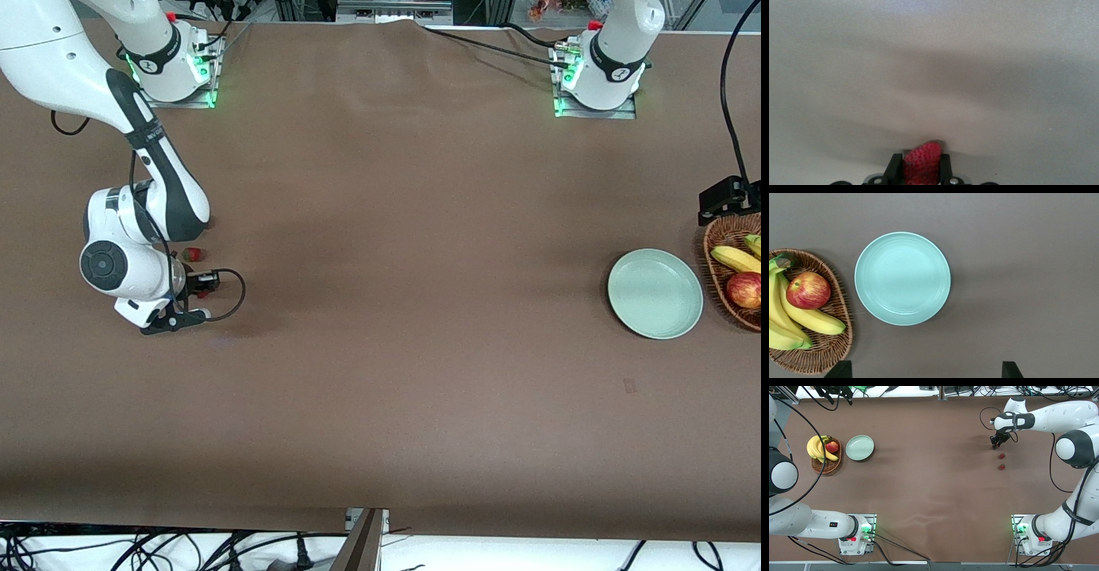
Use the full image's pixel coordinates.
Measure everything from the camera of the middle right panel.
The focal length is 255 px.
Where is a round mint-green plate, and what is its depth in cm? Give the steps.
Position in the image: (903, 278)
Edge pixels: (868, 244), (936, 312)
Apparent span = sqrt((936 - 868)^2 + (312 - 244)^2) = 96 px
Actual span ≈ 19.9 cm
Distance = focal length * actual span / apparent span = 255 * 19.9 / 96 = 52.9 cm
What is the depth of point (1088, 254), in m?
0.53
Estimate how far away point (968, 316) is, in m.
0.56
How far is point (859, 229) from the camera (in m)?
0.53
